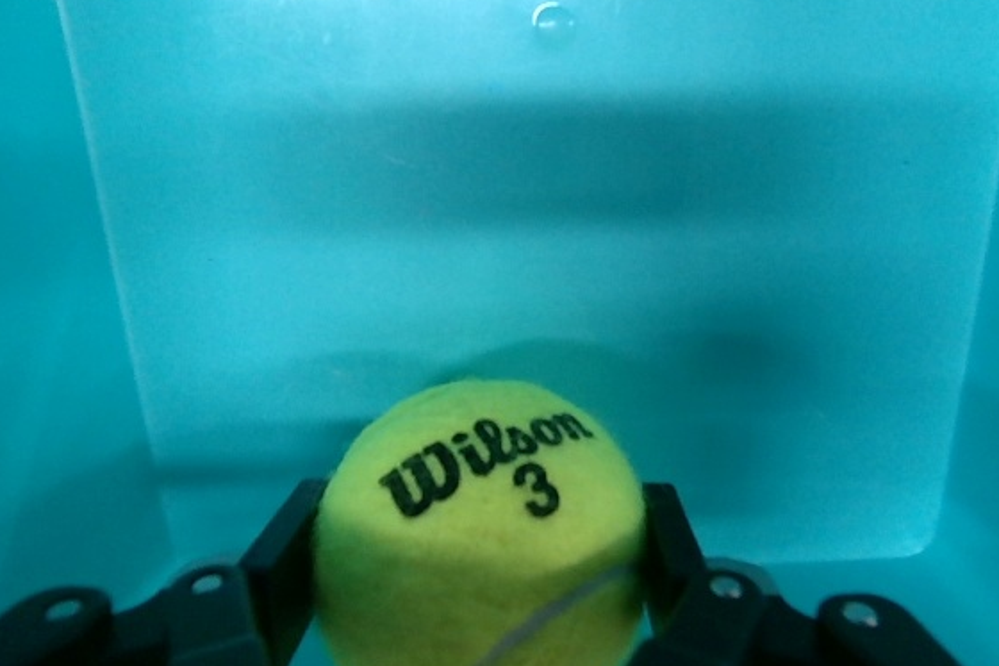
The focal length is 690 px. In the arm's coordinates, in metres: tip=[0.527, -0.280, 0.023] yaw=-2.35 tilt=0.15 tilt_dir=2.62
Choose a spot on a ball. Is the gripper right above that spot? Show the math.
Ball: pixel (480, 536)
Going straight down, the gripper lands at: (493, 461)
Gap right in the image ≈ -0.001 m
Gap up in the image ≈ 0.026 m, ignoring height (the point only appears below the landing spot because of the viewpoint)
Image right, in the arm's axes = (cos(yaw), sin(yaw)) = (cos(-2.35), sin(-2.35)) = (-0.703, -0.711)
Image up, in the arm's axes = (-sin(yaw), cos(yaw)) = (0.711, -0.703)
Move = gap right × image right + gap up × image up = -0.001 × (-0.703, -0.711) + 0.026 × (0.711, -0.703) = (0.019, -0.018) m
New position = tip + move = (0.527, -0.280) + (0.019, -0.018) = (0.546, -0.298) m
Length of the move = √(0.019² + (-0.018)²) = 0.026 m
Lined up (within 0.02 m)? 0.026 ≥ 0.02, so no
